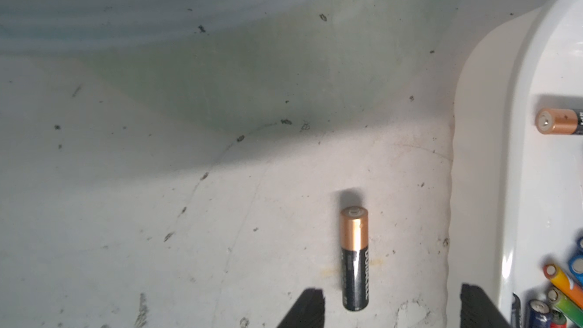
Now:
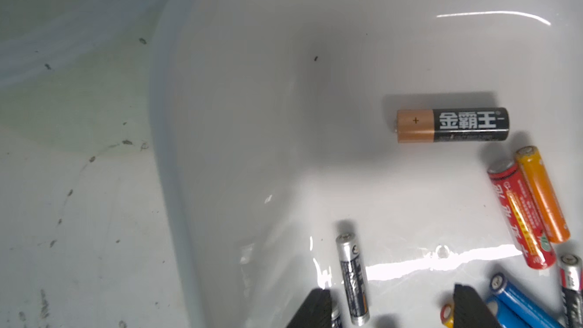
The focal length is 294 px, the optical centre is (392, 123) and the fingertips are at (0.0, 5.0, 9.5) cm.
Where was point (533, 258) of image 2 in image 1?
out of view
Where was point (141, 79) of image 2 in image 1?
[316, 57]
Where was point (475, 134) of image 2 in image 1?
out of view
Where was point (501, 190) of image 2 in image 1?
out of view
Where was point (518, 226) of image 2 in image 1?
out of view
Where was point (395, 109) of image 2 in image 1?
[539, 107]
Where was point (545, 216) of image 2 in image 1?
out of view
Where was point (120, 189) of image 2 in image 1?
[268, 172]
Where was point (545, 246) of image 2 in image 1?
out of view
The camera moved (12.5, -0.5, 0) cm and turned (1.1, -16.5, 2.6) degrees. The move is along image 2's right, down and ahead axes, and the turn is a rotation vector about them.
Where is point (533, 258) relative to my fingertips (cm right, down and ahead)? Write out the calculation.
Same point in image 1: out of view, so can't triangulate
Depth by eye ≈ 13.5 cm
Right of the camera ≈ 6.5 cm
Down from the camera ≈ 5.8 cm
Offset = (right, down, depth) − fingertips = (6.5, 5.8, 13.5) − (0.0, 5.0, 9.5) = (6.5, 0.8, 4.0) cm
Would the fingertips close on that exact spot? no
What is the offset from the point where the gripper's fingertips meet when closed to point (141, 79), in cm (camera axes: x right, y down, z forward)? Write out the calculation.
Same point in image 1: (316, 57)
Lens distortion: small
Without the rotation = (316, 57) rotated by (-1.1, 16.5, -2.6) degrees = (400, 66)
Parallax in x = 400 − 141 = 259 px
Pixels from centre = 400 − 392 = 8 px
Depth = (focal length × move right − pixels from centre × move ahead) / parallax = (294 × 12.5 − 8 × 0) / 259 = (3675 − 0) / 259 = 3675 / 259 = 14.2 cm
Right of the camera = (x − centre x) × depth / focal length = (141 − 392) × 14.2 / 294 = -12.1 cm
Down from the camera = (y − centre y) × depth / focal length = (79 − 123) × 14.2 / 294 = -2.1 cm
Offset = (right, down, depth) − fingertips = (-12.1, -2.1, 14.2) − (0.0, 5.0, 9.5) = (-12.1, -7.1, 4.7) cm
Would the fingertips close on that exact spot? no
